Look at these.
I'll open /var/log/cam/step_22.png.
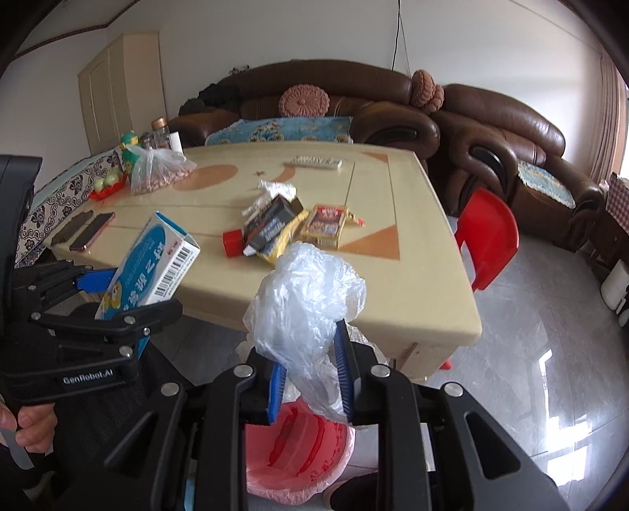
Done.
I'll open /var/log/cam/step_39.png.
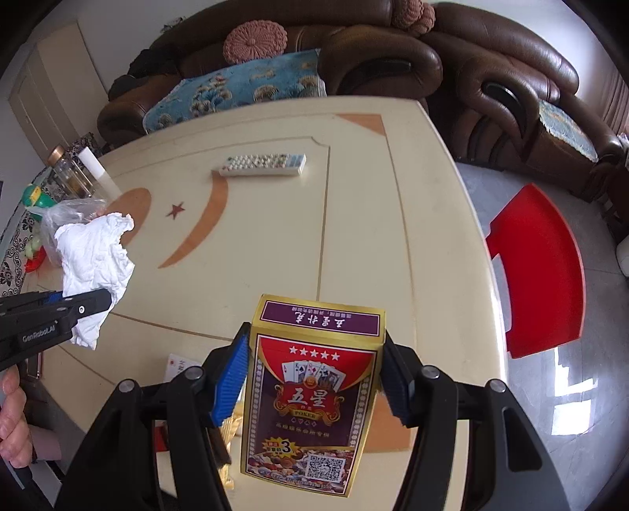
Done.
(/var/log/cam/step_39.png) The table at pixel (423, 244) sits 264 mm from the camera.
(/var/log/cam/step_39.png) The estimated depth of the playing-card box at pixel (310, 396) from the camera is 93 mm.
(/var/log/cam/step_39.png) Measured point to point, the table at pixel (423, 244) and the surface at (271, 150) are 299 mm apart.
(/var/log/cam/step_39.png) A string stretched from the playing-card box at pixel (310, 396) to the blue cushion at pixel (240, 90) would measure 1082 mm.
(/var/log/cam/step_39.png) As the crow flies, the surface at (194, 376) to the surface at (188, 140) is 584 mm.
